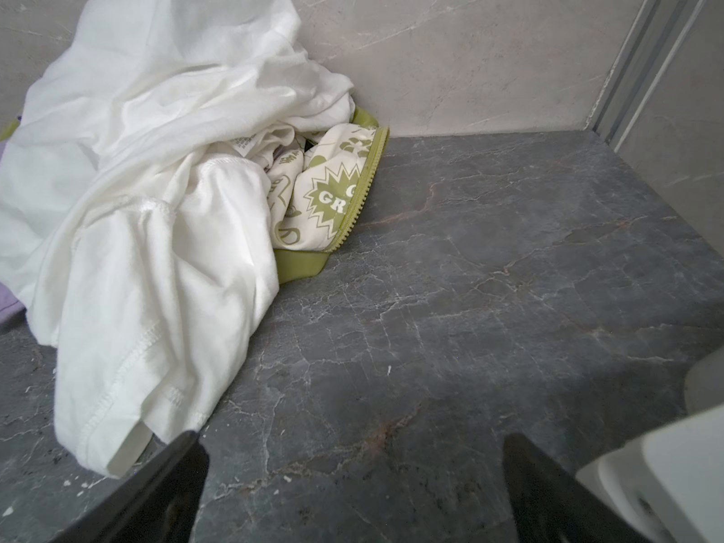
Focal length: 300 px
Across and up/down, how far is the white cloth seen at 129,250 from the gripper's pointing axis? 0.114m to the left, 0.026m up
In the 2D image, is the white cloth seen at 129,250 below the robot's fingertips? no
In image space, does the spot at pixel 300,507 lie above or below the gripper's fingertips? below
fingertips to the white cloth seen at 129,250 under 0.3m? yes
